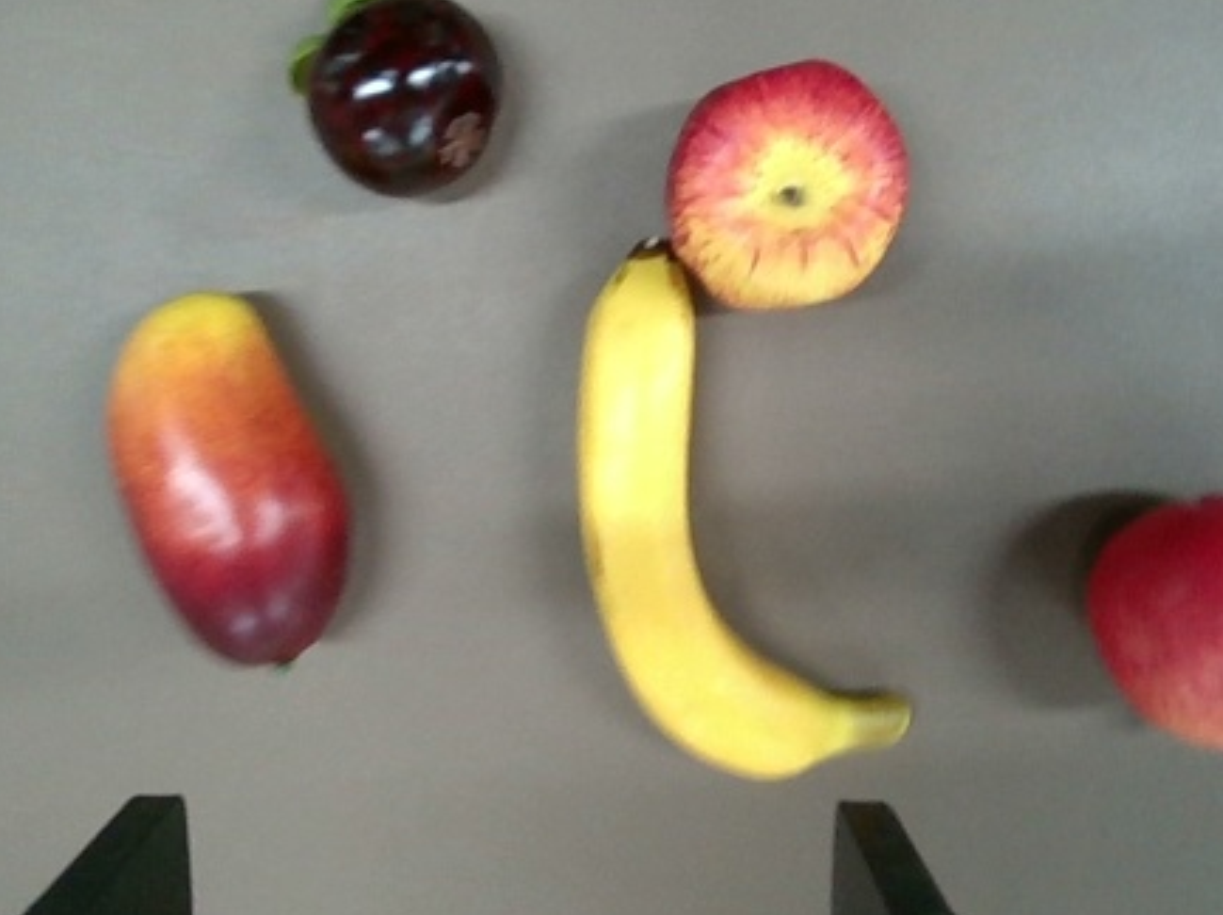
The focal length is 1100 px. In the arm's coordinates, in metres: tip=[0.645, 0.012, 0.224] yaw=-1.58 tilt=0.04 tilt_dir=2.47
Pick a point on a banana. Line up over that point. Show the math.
Banana: pixel (656, 546)
Where the gripper would land: (567, 542)
Offset right in the image: about 0.030 m
Offset up in the image: about 0.006 m
Image right, in the arm's axes = (cos(yaw), sin(yaw)) = (cos(-1.58), sin(-1.58)) = (-0.009, -1.000)
Image up, in the arm's axes = (-sin(yaw), cos(yaw)) = (1.000, -0.009)
Move = offset right * image right + offset up * image up = 0.030 * (-0.009, -1.000) + 0.006 * (1.000, -0.009) = (0.006, -0.030) m
Goal = tip + move = (0.645, 0.012) + (0.006, -0.030) = (0.651, -0.018) m
Length of the move = sqrt(0.006^2 + (-0.030)^2) = 0.031 m
Lined up already (within 0.02 m)? 0.031 >= 0.02, so no
